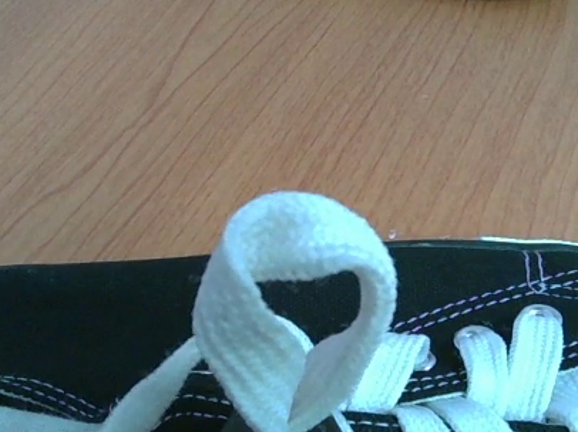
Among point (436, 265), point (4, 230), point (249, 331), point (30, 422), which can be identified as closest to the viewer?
point (249, 331)

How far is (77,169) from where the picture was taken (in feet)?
0.675

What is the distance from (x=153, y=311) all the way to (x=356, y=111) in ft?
0.395

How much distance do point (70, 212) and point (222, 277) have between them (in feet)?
0.477

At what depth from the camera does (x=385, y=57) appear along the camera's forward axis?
0.786 ft

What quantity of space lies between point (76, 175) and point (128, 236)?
0.036 metres

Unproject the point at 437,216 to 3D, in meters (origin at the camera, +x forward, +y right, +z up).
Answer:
(0.195, 0.052, 0.000)

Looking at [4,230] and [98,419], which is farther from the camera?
[4,230]

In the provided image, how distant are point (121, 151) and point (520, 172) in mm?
149

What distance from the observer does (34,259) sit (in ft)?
0.606

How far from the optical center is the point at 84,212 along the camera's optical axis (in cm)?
19.5

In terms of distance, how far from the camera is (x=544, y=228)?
7.56 inches

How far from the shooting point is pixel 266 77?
0.764 ft

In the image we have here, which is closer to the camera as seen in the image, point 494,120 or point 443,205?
point 443,205

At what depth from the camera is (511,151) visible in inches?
8.32

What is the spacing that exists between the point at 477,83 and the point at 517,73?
19mm

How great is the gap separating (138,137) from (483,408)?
15.8cm

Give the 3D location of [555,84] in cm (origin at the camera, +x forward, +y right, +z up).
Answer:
(23.1, 11.0, 5.4)

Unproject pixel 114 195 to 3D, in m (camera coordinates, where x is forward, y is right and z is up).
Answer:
(0.199, -0.063, 0.007)

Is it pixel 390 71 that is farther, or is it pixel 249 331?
pixel 390 71

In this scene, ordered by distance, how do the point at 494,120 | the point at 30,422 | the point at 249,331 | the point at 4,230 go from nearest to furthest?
the point at 249,331 → the point at 30,422 → the point at 4,230 → the point at 494,120

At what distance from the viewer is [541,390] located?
0.378 feet

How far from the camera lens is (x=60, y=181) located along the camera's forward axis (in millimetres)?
203
